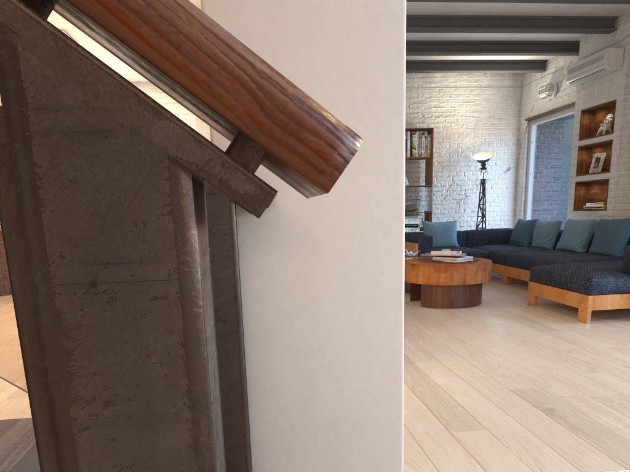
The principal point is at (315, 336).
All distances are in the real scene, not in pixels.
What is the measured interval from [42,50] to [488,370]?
332cm

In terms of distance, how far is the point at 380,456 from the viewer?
4.67ft

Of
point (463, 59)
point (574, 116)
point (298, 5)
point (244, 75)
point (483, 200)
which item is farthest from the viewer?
point (483, 200)

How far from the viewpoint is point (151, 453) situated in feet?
1.01

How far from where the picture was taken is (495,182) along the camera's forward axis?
29.2 ft

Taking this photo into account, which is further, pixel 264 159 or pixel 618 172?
pixel 618 172

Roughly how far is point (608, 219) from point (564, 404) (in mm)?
4690

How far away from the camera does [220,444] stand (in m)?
0.37

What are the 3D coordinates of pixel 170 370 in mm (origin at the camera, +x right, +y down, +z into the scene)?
(-81, 20, 300)

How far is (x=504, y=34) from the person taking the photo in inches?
260

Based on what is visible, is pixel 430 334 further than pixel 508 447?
Yes

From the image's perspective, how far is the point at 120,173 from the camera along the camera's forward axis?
0.27 meters

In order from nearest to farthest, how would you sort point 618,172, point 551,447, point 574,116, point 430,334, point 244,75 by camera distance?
point 244,75, point 551,447, point 430,334, point 618,172, point 574,116

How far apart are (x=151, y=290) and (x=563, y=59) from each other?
8836 mm

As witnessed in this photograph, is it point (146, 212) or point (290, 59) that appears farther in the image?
point (290, 59)

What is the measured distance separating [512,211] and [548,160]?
1083 mm

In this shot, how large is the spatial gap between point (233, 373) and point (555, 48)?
25.2 feet

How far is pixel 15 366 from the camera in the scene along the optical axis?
0.33 meters

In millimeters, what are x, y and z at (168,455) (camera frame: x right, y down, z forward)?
(-85, 69, 310)

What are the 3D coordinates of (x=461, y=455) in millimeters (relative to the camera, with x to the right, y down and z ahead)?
(602, 494, 2209)

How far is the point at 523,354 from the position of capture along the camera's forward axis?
12.0ft

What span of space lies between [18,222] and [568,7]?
707cm

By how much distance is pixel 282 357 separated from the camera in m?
1.33
